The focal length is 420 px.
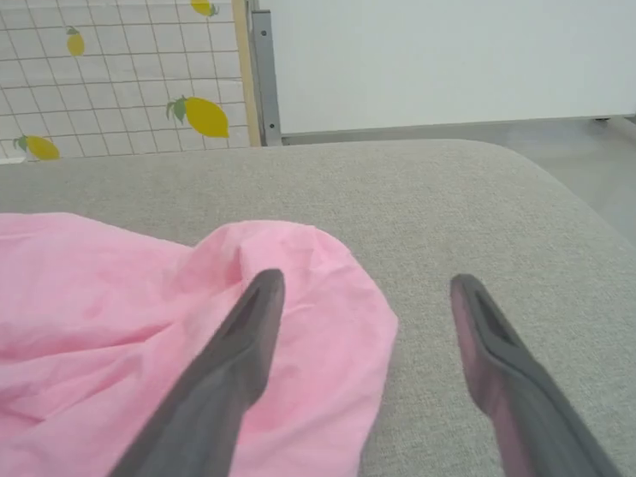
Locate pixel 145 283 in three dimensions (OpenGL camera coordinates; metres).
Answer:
(-0.098, -0.026, -0.250)

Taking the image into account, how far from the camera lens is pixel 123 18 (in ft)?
2.54

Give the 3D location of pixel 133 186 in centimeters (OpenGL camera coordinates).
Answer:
(-15.5, 4.4, -36.8)

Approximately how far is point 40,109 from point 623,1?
1404 millimetres

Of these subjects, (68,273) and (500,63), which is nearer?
(68,273)

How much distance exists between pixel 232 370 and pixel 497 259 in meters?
0.26

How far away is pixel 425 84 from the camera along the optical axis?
1.11 m

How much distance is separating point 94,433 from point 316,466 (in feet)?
0.29

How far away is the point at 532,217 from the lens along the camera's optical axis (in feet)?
1.12

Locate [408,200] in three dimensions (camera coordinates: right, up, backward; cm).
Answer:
(7.7, 3.1, -35.1)

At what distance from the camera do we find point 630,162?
116.3cm

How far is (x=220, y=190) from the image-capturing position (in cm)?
36.3

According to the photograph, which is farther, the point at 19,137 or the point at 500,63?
the point at 500,63

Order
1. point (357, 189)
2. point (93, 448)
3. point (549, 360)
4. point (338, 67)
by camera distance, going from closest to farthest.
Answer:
point (93, 448) → point (549, 360) → point (357, 189) → point (338, 67)

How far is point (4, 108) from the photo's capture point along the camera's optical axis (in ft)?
2.75

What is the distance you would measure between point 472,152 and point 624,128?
1.28 metres

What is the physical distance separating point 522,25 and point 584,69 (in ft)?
0.85

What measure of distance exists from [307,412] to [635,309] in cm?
23.4

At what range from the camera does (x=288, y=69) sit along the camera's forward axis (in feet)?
3.41

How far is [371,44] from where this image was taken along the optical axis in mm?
1026

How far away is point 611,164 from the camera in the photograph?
115.8cm

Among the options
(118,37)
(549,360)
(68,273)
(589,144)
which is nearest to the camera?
(549,360)

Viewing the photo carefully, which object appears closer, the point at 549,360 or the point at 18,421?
the point at 18,421
